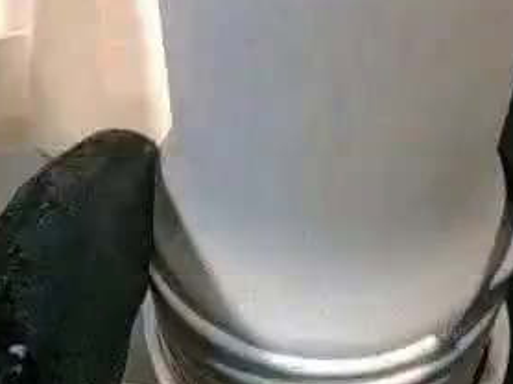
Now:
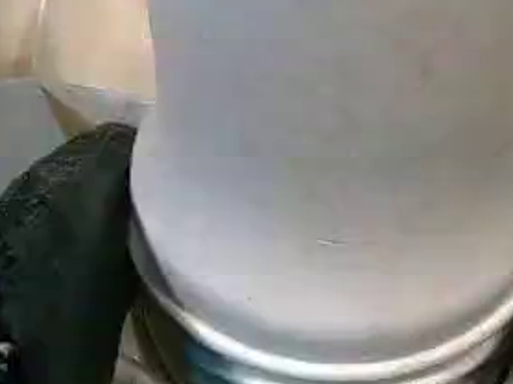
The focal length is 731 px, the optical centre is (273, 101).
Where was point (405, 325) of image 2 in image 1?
moved
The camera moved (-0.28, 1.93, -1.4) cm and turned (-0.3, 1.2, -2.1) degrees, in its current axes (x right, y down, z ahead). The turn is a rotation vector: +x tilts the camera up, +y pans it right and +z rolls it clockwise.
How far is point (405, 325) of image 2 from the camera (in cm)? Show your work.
In image 1: it moved, so can't triangulate
Depth by eye ≈ 7.9 cm
